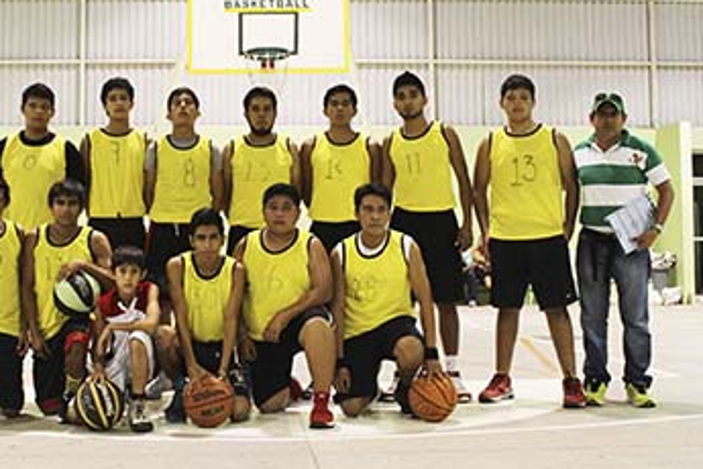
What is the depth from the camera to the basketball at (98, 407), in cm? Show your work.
Edges: (98, 377), (98, 431)
True span across the line of sight ~ 26.4 cm
Span in the image = 431 - 377 = 54 px
Focal length ~ 920 px
Depth = focal length * true span / span in the image = 920 * 26.4 / 54 = 449.8 cm
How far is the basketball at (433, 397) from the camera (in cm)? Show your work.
Edges: (433, 373), (433, 422)
True span across the line of sight ~ 25.1 cm
Span in the image = 422 - 373 = 49 px
Depth = focal length * true span / span in the image = 920 * 25.1 / 49 = 471.3 cm
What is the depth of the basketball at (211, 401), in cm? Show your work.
Edges: (207, 374), (207, 428)
True span across the line of sight ~ 27.0 cm
Span in the image = 428 - 374 = 54 px
Depth = focal length * true span / span in the image = 920 * 27.0 / 54 = 460.0 cm
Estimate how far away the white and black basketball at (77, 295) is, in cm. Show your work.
Edges: (53, 292), (100, 292)
True span across the line of sight ~ 25.1 cm
Span in the image = 100 - 53 = 47 px
Depth = focal length * true span / span in the image = 920 * 25.1 / 47 = 491.3 cm
